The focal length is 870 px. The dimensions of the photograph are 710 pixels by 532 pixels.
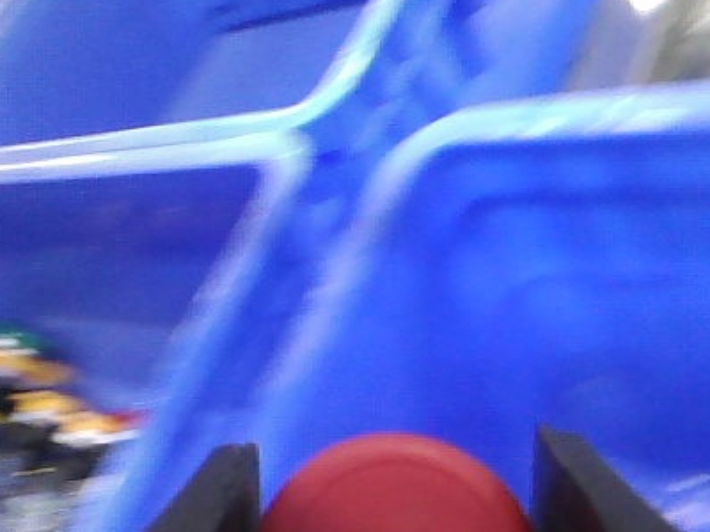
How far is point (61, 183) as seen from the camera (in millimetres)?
451

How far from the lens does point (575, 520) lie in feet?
0.30

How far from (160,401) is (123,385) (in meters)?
0.29

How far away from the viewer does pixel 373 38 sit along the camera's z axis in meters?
0.38

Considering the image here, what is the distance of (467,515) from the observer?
4.27 inches

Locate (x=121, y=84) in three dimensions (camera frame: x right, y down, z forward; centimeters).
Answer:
(-20.2, -15.7, 76.5)

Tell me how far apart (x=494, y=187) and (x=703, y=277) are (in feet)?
0.26

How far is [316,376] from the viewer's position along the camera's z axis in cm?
27.4

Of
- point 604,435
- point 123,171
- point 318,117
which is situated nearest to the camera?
point 318,117

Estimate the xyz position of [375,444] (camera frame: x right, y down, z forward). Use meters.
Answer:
(0.003, 0.023, 0.114)

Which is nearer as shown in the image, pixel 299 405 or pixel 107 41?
pixel 299 405

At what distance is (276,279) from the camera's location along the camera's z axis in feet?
1.09

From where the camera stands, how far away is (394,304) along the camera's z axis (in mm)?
301

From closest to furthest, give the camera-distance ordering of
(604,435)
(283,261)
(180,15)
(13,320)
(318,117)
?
1. (283,261)
2. (318,117)
3. (604,435)
4. (13,320)
5. (180,15)

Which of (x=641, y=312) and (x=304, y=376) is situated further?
(x=641, y=312)

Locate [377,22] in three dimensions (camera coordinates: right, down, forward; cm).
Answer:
(1.0, -10.6, 38.1)

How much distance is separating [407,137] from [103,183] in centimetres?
15.2

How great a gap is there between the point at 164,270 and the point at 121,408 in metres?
0.12

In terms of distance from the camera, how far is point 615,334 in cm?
36.0

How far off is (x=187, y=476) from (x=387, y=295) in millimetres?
91

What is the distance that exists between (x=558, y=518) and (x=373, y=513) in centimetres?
2.3

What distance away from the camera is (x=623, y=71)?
507 mm

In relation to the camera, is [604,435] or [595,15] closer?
[604,435]
